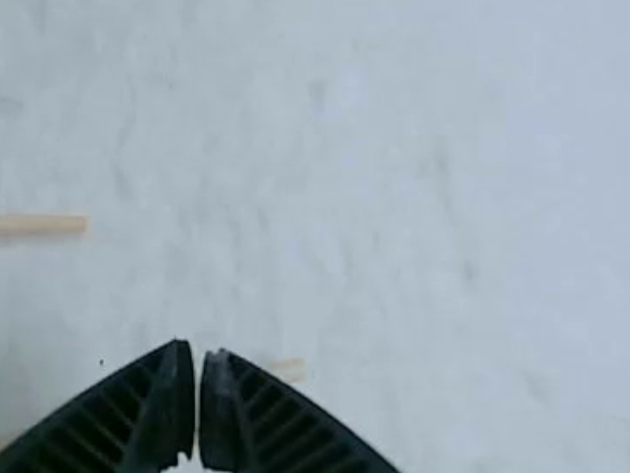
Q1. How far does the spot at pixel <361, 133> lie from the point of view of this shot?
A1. 0.232 m

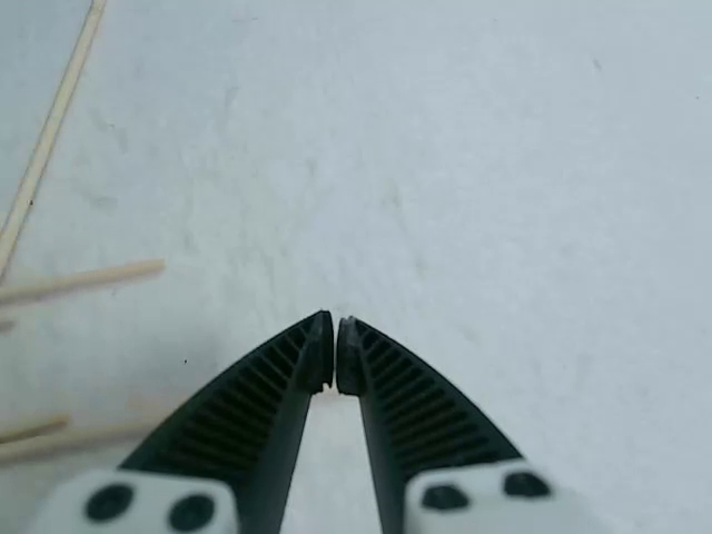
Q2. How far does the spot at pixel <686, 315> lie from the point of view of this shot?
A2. 0.218 m

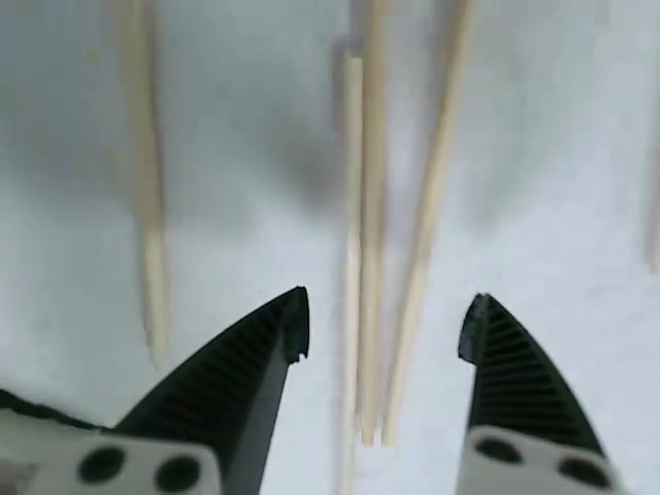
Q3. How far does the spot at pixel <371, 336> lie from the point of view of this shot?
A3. 0.154 m

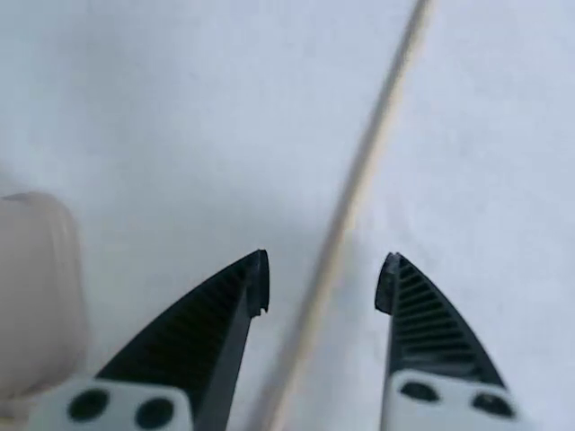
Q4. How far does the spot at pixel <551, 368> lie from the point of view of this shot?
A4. 0.131 m

